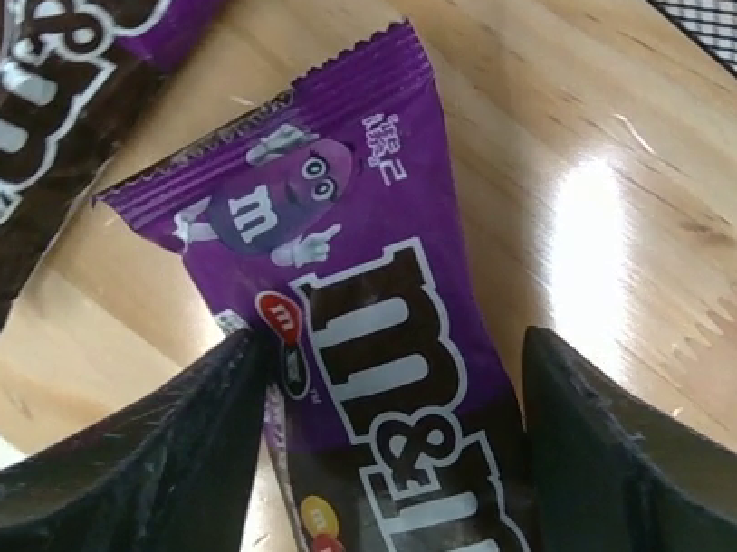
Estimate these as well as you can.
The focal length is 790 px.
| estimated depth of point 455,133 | 15.2 cm |
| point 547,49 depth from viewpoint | 14.8 cm |
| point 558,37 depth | 14.8 cm |
